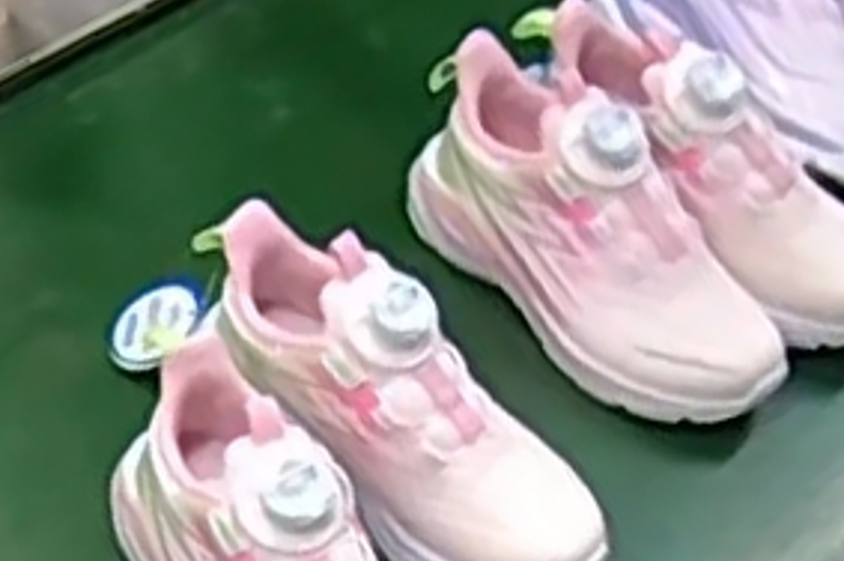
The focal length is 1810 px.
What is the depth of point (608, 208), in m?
0.842
